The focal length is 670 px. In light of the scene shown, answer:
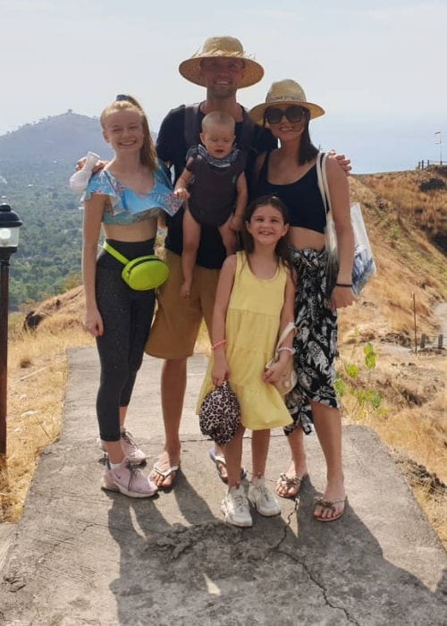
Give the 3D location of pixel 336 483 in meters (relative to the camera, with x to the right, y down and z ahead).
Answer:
(0.54, 0.81, 3.20)

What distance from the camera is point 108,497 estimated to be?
3320 mm

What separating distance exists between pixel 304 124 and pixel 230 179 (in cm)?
42

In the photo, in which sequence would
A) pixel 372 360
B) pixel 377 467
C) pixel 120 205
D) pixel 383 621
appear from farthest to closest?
1. pixel 372 360
2. pixel 377 467
3. pixel 120 205
4. pixel 383 621

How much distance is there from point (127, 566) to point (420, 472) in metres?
2.03

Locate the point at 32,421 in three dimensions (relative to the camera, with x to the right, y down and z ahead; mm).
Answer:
(-1461, 831, 5145)

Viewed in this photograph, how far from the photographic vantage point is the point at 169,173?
327 cm

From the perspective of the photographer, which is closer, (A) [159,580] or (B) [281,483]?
(A) [159,580]

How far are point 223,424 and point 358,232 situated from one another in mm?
1107

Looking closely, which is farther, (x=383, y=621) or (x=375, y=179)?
(x=375, y=179)

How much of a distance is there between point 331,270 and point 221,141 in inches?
29.5

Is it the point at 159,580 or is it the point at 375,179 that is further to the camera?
the point at 375,179

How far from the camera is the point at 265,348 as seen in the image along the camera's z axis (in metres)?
2.97

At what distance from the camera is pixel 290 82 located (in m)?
3.00

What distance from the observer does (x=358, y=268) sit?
3.16 m

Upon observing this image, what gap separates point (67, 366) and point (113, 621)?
4.14 metres

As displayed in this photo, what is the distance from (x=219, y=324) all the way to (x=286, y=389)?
43 cm

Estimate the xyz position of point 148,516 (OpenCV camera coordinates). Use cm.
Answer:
(-35, 96, 316)

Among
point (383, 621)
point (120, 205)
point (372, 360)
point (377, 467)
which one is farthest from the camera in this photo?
point (372, 360)

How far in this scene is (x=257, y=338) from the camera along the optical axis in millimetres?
2959

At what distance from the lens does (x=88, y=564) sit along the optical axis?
110 inches

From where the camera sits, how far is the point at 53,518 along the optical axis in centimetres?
311

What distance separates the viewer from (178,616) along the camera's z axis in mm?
2506
